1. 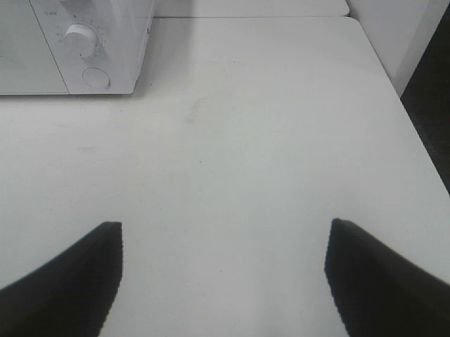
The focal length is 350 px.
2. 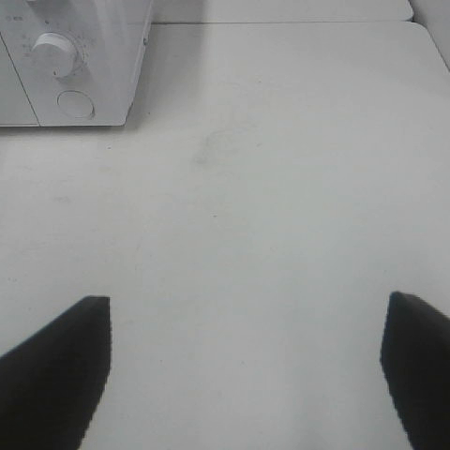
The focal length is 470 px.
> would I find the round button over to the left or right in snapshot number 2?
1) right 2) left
2
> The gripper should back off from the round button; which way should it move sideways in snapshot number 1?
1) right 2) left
1
